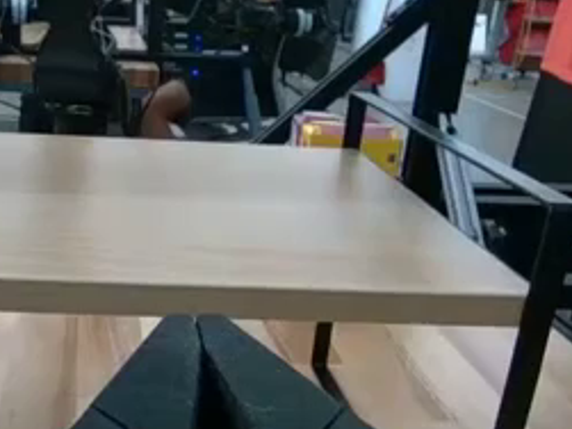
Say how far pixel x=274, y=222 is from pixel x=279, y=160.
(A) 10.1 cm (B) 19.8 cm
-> A
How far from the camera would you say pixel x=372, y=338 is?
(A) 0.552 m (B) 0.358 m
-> A
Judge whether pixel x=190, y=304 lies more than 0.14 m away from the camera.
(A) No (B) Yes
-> B
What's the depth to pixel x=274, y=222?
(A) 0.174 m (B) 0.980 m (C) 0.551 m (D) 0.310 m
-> D
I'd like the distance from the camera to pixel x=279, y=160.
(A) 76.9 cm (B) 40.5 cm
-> B
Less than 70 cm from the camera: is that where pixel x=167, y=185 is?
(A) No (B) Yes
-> B
